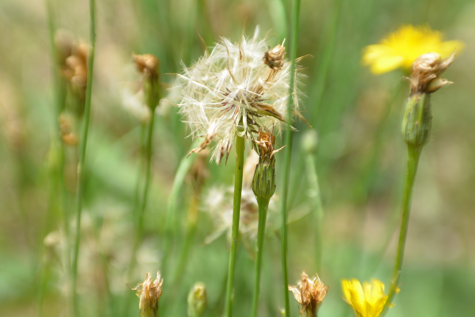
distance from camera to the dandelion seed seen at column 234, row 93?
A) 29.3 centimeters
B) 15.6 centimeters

B

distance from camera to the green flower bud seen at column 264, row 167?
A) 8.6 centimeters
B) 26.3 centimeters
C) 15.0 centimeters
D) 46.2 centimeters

C

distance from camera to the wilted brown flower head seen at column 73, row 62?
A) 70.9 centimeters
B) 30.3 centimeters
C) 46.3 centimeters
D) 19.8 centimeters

D

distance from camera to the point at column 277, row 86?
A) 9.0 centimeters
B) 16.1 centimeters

B

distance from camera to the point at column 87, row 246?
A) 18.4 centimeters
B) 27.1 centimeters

B

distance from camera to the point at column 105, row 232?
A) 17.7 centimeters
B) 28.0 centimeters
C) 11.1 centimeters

B

